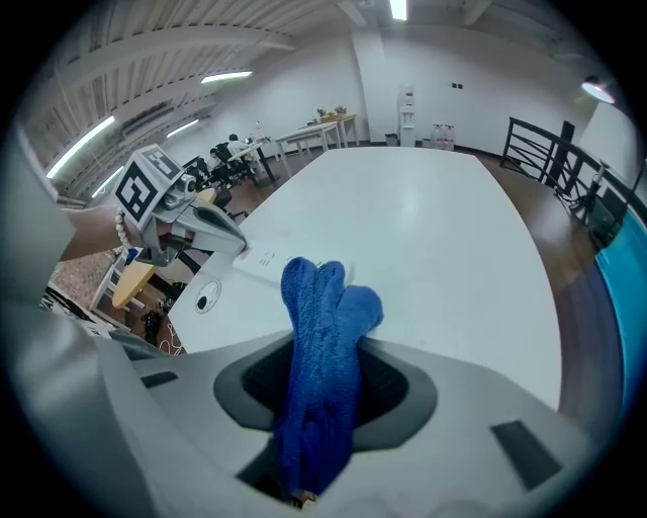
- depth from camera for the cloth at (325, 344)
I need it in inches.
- ~3.1 in.
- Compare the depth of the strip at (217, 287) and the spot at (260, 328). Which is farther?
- The strip at (217, 287).
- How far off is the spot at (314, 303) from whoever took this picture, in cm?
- ~9.4 cm.
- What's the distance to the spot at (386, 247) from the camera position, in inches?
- ~8.1 in.
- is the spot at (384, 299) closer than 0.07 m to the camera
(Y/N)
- N.
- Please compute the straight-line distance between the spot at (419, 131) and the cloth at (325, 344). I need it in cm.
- ~367.0 cm.
